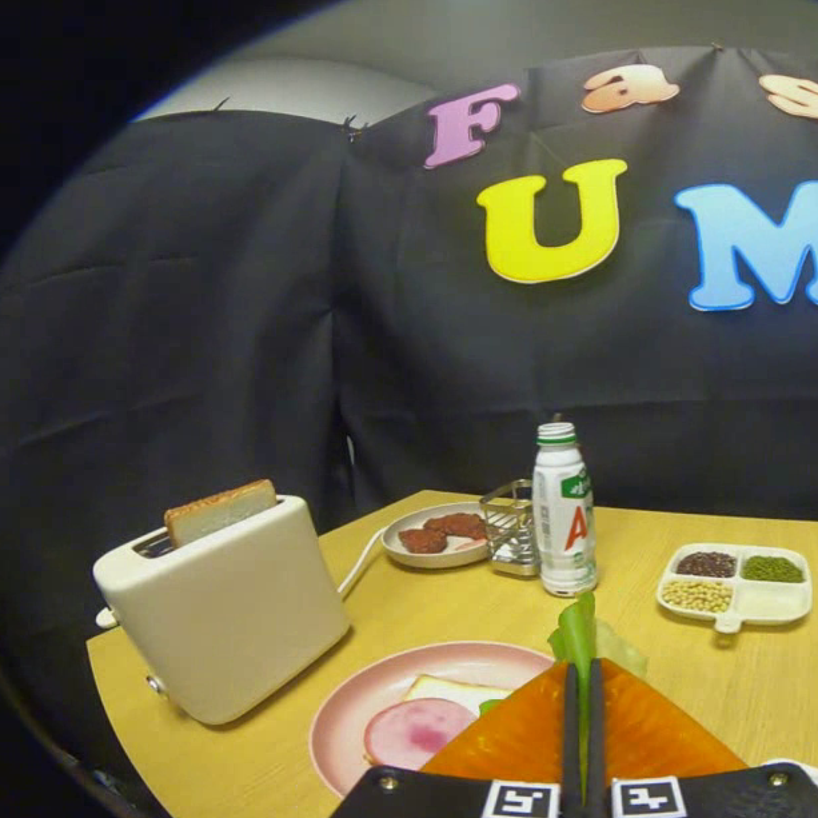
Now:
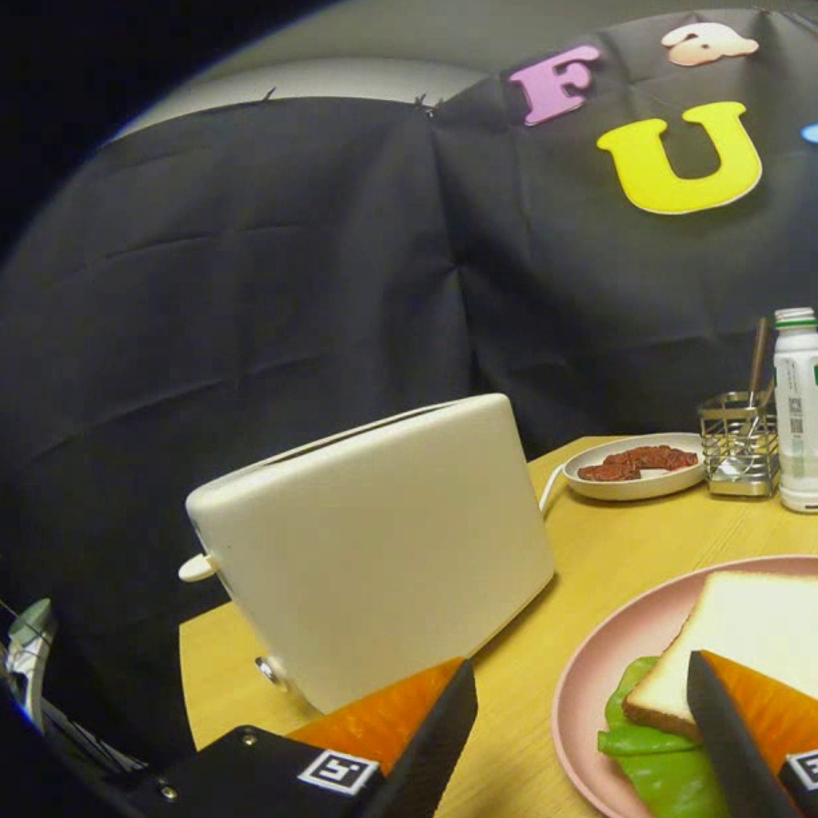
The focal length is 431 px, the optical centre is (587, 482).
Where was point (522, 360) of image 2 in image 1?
[377, 410]
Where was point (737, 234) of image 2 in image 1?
[580, 306]
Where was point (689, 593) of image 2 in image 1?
[420, 665]
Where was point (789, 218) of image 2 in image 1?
[634, 290]
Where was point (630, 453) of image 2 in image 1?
[447, 518]
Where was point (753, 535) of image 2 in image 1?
[506, 614]
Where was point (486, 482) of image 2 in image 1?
[289, 576]
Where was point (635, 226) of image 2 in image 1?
[489, 289]
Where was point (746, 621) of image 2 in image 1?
[436, 695]
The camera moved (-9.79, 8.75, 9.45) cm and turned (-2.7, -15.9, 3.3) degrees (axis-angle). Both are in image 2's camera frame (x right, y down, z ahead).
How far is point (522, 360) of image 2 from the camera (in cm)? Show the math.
Match in image 1: (377, 410)
Lens distortion: too large to triangulate
Estimated depth ≈ 87.7 cm
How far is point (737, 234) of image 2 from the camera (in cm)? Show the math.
Match in image 1: (580, 306)
Lens distortion: too large to triangulate
Estimated depth ≈ 56.3 cm
